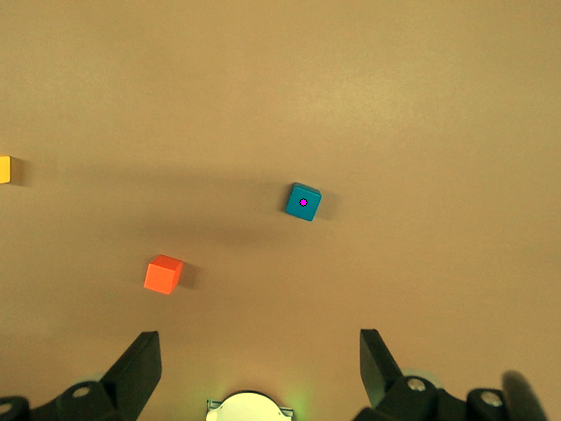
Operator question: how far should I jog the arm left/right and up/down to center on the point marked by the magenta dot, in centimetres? 5.0 centimetres to the right, then 2.8 centimetres up
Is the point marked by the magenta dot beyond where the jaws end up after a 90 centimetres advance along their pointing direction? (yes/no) No
